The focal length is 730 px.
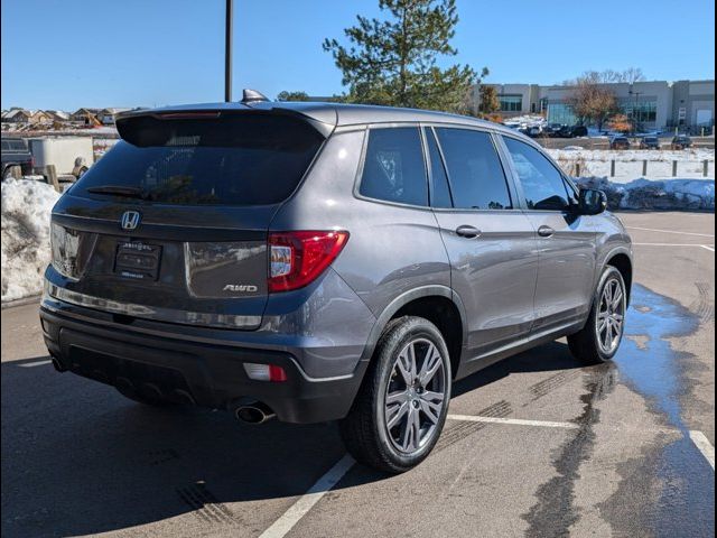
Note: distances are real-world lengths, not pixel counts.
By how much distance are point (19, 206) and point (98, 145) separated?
32829 millimetres

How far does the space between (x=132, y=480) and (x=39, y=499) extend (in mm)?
436

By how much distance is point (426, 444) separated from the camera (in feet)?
12.9

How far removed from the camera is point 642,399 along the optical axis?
5.08 metres

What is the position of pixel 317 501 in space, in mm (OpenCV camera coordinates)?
(-198, 1123, 3523)

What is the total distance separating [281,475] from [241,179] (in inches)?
61.4

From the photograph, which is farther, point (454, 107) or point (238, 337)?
point (454, 107)

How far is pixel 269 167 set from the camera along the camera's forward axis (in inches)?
133

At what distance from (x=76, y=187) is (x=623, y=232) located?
168 inches

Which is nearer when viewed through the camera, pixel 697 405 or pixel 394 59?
pixel 697 405

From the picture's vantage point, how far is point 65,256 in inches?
149

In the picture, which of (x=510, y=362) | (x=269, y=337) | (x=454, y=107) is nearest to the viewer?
(x=269, y=337)

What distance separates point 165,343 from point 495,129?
2671 mm

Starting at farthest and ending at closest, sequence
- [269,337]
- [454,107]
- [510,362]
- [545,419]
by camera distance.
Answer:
1. [454,107]
2. [510,362]
3. [545,419]
4. [269,337]

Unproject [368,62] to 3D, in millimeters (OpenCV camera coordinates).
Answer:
(306, -6632, 23391)

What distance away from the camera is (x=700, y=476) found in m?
3.85

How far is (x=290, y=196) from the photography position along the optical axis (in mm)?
3244

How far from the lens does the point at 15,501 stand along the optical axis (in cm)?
338

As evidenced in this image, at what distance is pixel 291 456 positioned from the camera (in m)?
4.04

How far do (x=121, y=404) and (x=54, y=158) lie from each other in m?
24.8

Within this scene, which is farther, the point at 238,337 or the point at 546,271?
the point at 546,271

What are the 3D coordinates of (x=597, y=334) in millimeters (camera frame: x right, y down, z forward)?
(1885, 517, 5746)

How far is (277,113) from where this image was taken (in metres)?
3.49
